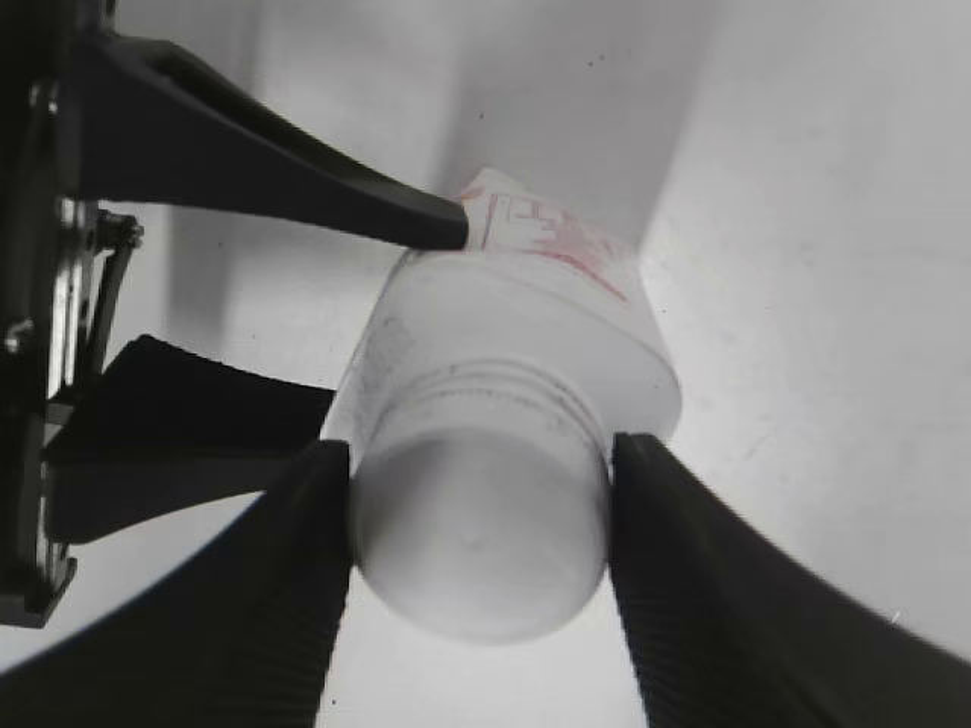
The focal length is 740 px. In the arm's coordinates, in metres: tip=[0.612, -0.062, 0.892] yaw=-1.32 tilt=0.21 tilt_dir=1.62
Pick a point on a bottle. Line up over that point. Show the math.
Bottle: at (510, 352)
Going straight down, the gripper lands at: (482, 492)
Offset right in the picture ≈ 0.004 m
Offset up in the picture ≈ 0.022 m
Picture right, in the arm's axes = (cos(yaw), sin(yaw)) = (cos(-1.32), sin(-1.32)) = (0.248, -0.969)
Picture up, in the arm's axes = (-sin(yaw), cos(yaw)) = (0.969, 0.248)
Move = offset right × picture right + offset up × picture up = 0.004 × (0.248, -0.969) + 0.022 × (0.969, 0.248) = (0.022, 0.002) m
New position = tip + move = (0.612, -0.062) + (0.022, 0.002) = (0.634, -0.060) m
Distance to move = √(0.022² + 0.002²) = 0.022 m
Lined up before the move (within 0.02 m)? 0.022 ≥ 0.02, so no
